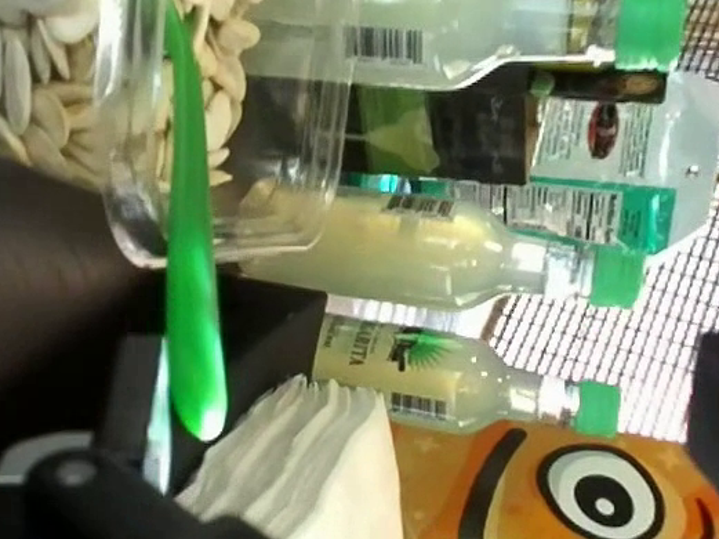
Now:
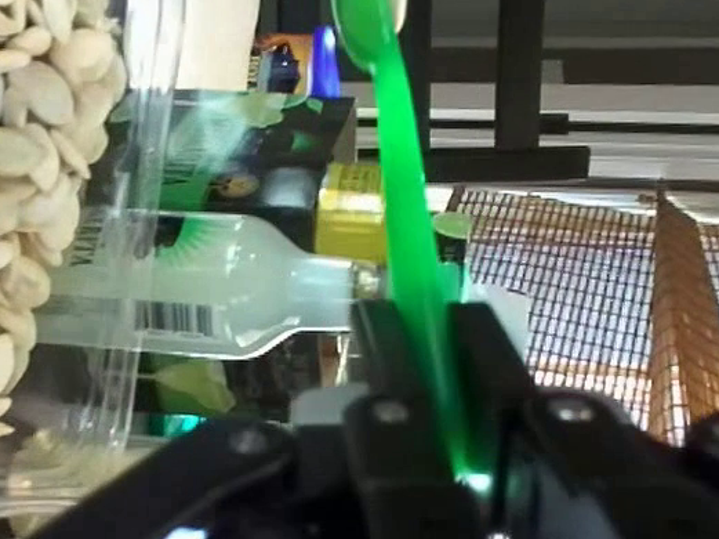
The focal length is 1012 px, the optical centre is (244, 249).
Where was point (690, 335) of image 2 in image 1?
out of view
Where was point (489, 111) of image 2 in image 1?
out of view
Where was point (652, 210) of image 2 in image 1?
out of view
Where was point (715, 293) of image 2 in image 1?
out of view
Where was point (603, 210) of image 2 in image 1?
out of view
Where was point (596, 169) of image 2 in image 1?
out of view
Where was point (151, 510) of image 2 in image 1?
on the gripper
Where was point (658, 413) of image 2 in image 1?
out of view
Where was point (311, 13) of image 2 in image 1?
out of view
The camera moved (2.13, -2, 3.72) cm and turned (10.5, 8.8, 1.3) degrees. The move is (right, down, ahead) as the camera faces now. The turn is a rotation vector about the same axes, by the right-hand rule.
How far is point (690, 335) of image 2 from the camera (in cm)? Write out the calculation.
In image 1: out of view, so can't triangulate
Estimated depth ≈ 196.9 cm
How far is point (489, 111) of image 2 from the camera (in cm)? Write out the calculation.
In image 1: out of view, so can't triangulate
Estimated depth ≈ 244.2 cm
